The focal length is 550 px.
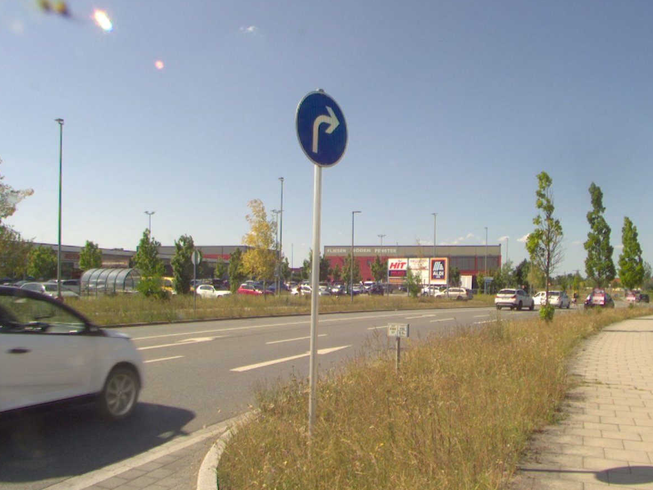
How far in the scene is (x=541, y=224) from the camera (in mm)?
20041

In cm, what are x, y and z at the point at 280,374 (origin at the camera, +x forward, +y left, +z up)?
(921, 77, -212)

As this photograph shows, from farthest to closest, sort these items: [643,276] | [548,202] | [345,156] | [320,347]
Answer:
[643,276], [548,202], [320,347], [345,156]

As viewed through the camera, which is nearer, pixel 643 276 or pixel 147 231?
pixel 643 276

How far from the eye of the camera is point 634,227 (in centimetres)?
3828

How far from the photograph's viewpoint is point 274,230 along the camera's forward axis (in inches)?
1493

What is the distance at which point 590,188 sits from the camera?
30440 millimetres

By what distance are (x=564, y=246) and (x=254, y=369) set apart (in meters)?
14.6

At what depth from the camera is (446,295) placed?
63695mm

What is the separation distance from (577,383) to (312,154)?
5.11 m

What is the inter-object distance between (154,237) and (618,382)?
52018mm

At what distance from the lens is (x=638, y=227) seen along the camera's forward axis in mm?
38340

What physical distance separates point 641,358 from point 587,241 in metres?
20.8

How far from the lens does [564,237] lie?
19.8m

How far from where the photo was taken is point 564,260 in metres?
19.9

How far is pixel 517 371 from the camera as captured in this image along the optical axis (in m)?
7.06

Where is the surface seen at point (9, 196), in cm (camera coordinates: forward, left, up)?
(2352, 1315, 190)

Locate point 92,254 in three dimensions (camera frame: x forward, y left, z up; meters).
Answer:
(57.40, 23.97, -1.02)

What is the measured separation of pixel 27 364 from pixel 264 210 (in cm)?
3340

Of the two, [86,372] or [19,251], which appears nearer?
[86,372]

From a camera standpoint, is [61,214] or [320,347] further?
[61,214]

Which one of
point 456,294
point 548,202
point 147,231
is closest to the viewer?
point 548,202

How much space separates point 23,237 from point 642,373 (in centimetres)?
2335
